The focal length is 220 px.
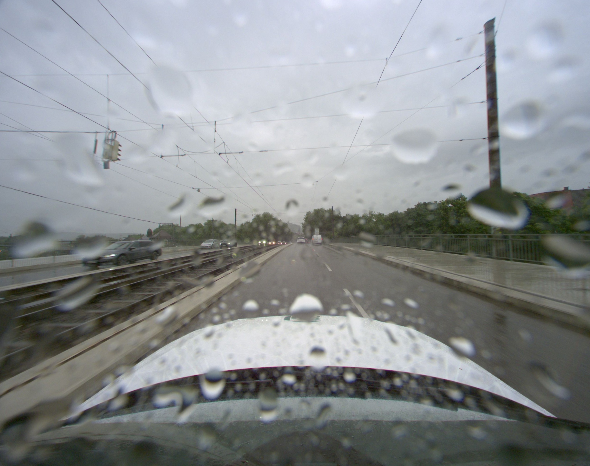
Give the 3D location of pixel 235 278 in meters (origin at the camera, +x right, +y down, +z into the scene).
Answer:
(-2.01, 1.46, 6.96)

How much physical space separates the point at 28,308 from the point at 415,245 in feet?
65.8

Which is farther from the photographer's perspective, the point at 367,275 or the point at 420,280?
the point at 367,275

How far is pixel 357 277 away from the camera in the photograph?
7.78m

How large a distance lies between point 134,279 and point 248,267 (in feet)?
12.7

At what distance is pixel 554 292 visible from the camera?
4.83 metres

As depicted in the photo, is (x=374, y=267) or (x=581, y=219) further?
(x=581, y=219)

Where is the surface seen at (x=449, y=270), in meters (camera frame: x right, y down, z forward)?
(5.33, 1.37, 7.83)

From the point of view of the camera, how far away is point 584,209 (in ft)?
107

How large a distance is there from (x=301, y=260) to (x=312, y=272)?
4.72 meters

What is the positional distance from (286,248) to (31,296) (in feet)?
71.4

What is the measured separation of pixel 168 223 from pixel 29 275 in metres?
19.5

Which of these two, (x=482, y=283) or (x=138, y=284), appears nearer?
(x=482, y=283)

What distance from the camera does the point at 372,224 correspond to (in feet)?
246

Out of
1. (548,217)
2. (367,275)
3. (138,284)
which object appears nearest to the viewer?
(138,284)

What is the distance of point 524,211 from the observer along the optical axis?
1148 inches

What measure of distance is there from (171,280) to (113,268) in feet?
17.2

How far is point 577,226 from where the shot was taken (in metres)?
34.7

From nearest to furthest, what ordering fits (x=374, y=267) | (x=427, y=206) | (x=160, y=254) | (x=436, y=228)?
(x=374, y=267), (x=160, y=254), (x=436, y=228), (x=427, y=206)

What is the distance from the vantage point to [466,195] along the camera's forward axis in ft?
157

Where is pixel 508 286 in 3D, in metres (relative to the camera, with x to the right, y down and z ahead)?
(5.21, 1.34, 5.50)

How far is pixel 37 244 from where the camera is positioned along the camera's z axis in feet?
56.0

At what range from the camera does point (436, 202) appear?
242 feet
